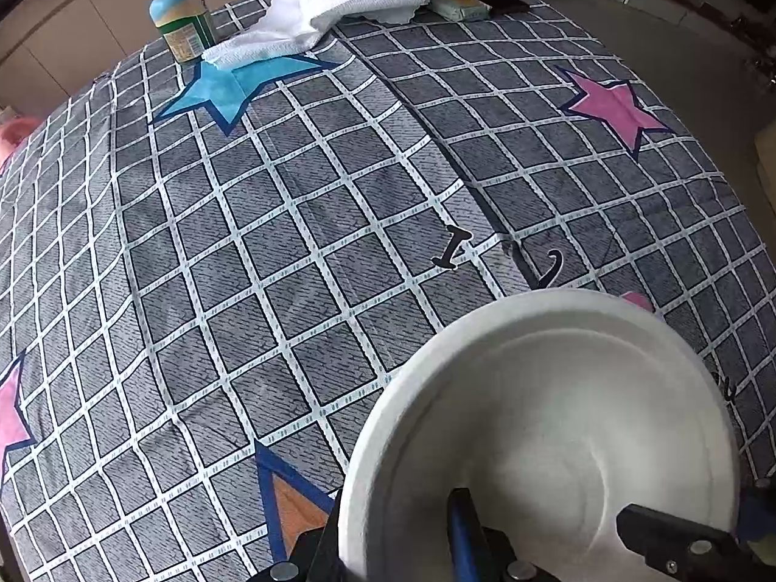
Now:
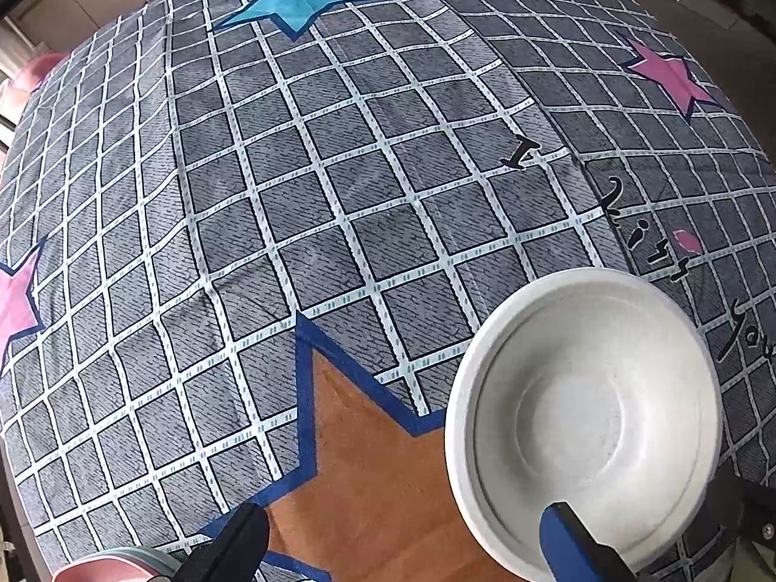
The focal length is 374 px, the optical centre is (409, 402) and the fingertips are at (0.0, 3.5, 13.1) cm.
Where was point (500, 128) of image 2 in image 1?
[431, 219]
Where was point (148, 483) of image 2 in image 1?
out of view
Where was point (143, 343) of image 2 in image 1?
[127, 466]
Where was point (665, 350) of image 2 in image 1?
[618, 425]
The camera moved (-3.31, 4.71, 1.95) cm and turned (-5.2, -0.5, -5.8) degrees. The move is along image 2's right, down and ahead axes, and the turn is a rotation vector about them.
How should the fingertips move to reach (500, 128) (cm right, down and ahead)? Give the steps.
In image 1: (431, 219)
Lens distortion: too large to triangulate
Depth ≈ 20.4 cm
Right of the camera ≈ 6.4 cm
Down from the camera ≈ -19.2 cm
From the fingertips = (right, down, depth) - fingertips = (6.4, -19.2, 20.4) - (0.0, 3.5, 13.1) = (6.4, -22.7, 7.3) cm
If I closed now, would that point be between the fingertips? no
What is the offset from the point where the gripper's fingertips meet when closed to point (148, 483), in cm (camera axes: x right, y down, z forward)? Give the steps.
In image 1: out of view, so can't triangulate
Depth ≈ 21.8 cm
Right of the camera ≈ -19.0 cm
Down from the camera ≈ 5.9 cm
From the fingertips = (right, down, depth) - fingertips = (-19.0, 5.9, 21.8) - (0.0, 3.5, 13.1) = (-19.0, 2.4, 8.7) cm
If I closed now, would that point be between the fingertips? no
